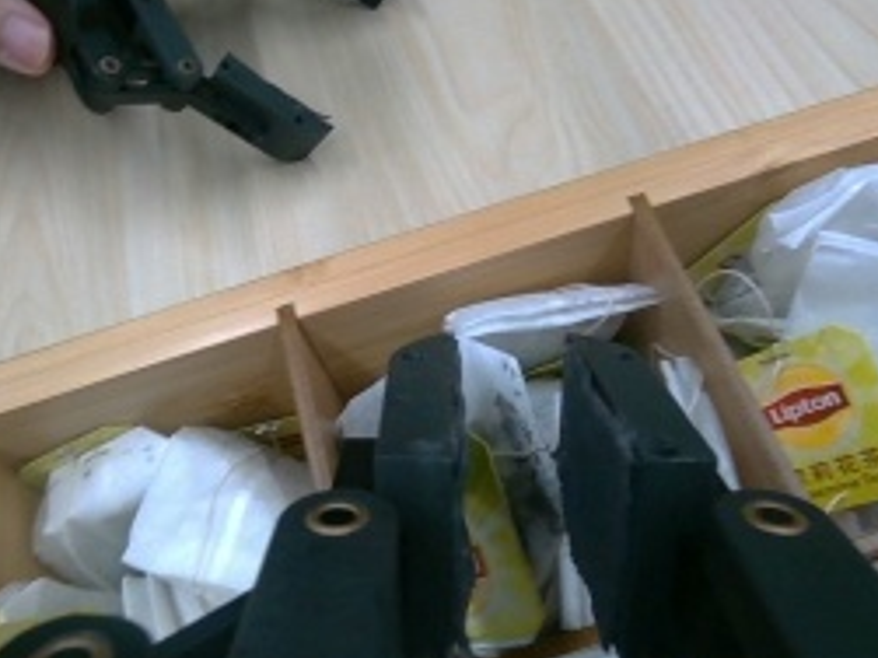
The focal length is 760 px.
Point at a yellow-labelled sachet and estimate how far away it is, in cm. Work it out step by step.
Pixel: (834, 411)
Opposite edges: (796, 341), (875, 498)
Apparent size = sqrt((875 - 796)^2 + (498 - 341)^2) = 176 px
Physical size: about 3.0 cm
Depth = focal length * physical size / apparent size = 760 * 3.0 / 176 = 13.0 cm
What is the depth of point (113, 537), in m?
0.153
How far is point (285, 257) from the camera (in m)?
0.244
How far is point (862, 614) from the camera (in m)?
0.058
